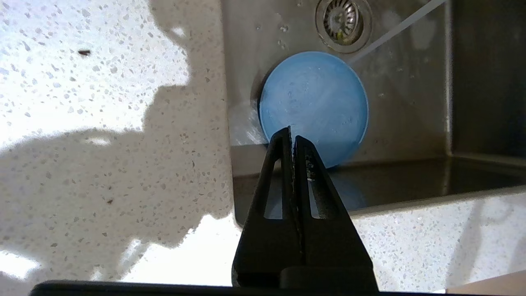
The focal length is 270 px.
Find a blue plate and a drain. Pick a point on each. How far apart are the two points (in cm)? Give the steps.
Blue plate: at (313, 100), depth ≈ 46.3 cm
Drain: at (344, 24), depth ≈ 49.8 cm
Difference in the image plane ≈ 16.3 cm
Depth difference = 49.8 - 46.3 = 3.5 cm
Total distance = √(difference in the image plane² + depth difference²) = √(16.3² + 3.5²) = 16.7 cm
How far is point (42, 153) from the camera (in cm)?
19.2
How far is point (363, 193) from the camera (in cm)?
33.5
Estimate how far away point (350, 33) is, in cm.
50.1
